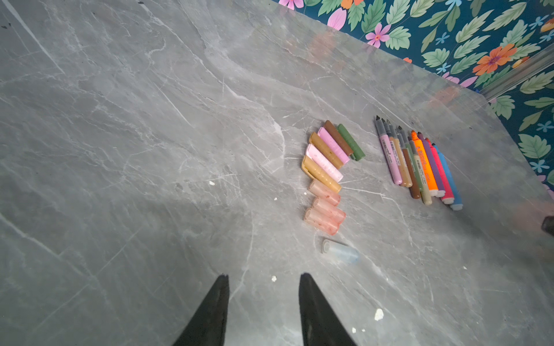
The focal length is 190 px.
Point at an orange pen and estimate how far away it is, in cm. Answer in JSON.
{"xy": [433, 189], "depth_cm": 30.1}
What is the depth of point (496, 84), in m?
0.616
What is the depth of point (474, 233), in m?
0.311
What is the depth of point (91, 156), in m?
0.172
